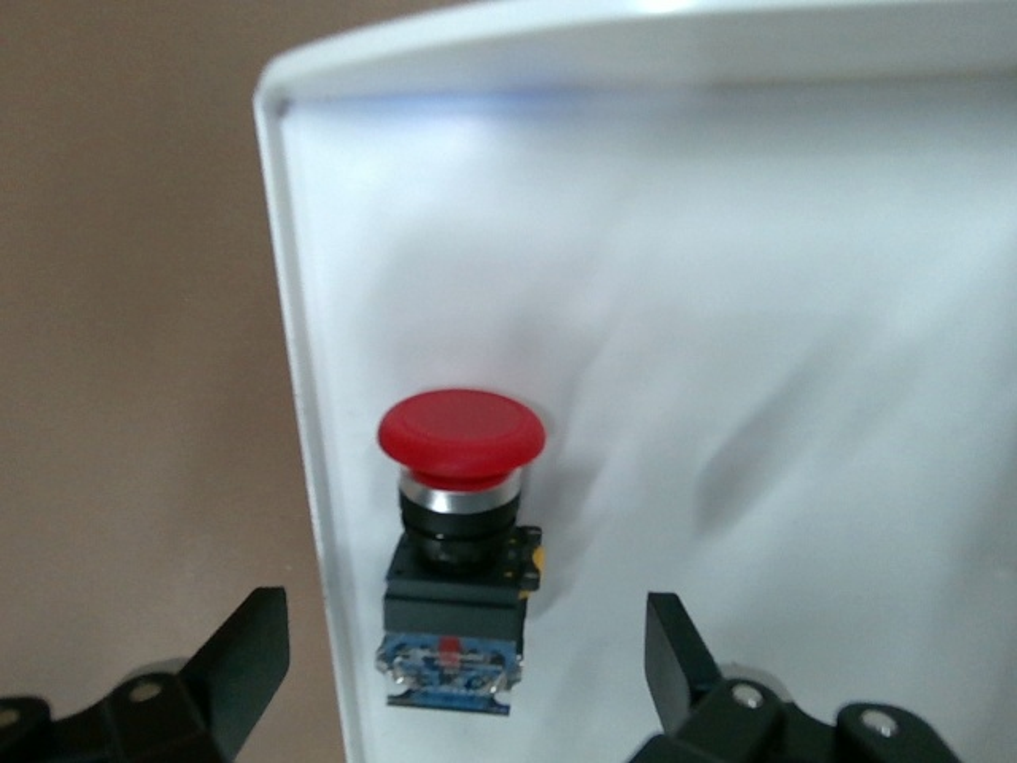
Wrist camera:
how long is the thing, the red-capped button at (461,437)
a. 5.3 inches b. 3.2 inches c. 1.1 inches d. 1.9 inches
d
